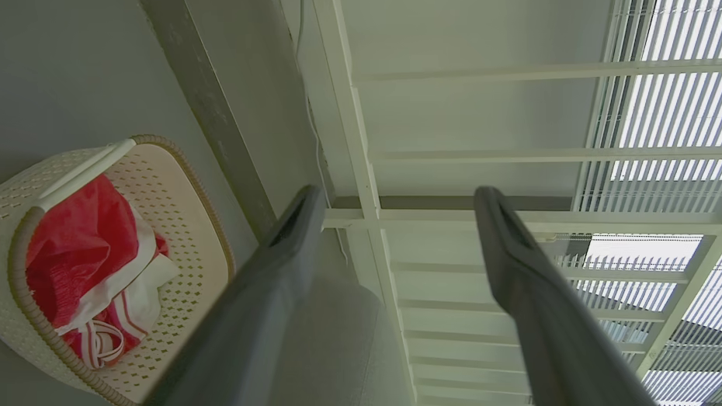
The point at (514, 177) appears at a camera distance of 115.8 cm.
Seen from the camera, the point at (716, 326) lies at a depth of 128.5 cm.
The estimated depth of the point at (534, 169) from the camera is 112.4 cm.
